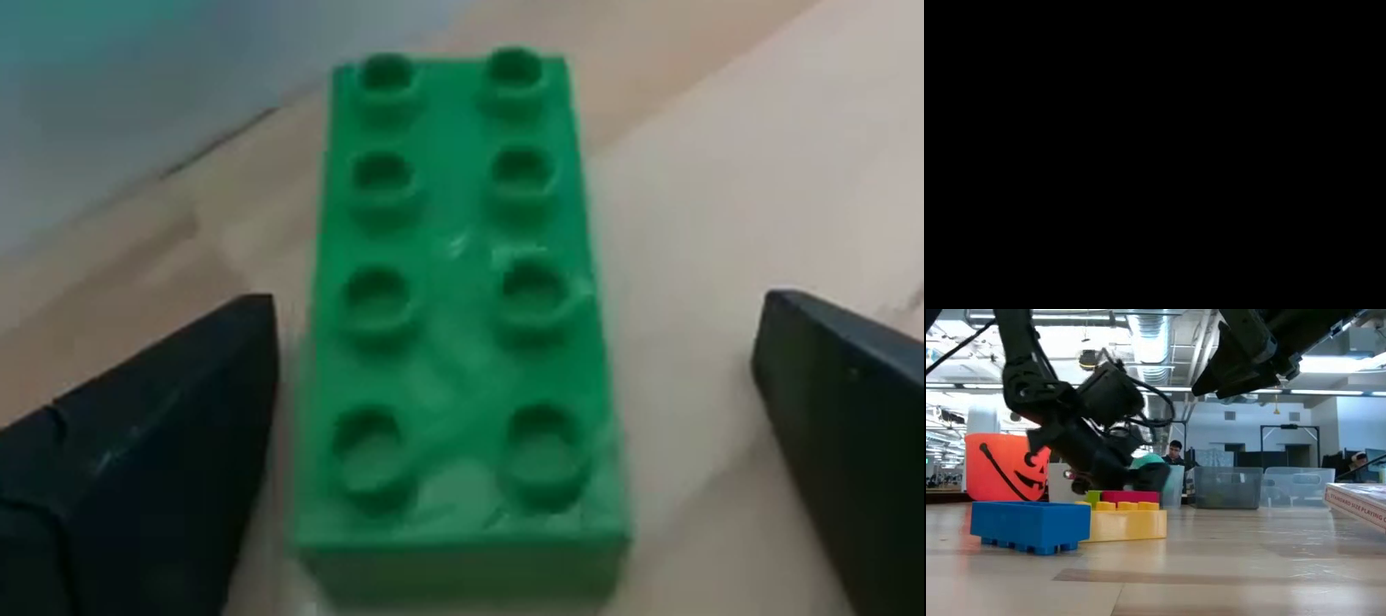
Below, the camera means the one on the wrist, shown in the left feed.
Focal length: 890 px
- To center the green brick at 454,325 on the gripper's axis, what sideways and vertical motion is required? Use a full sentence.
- Lining up the fingers on the green brick at 454,325 means moving them 0.010 metres left and 0.011 metres up.
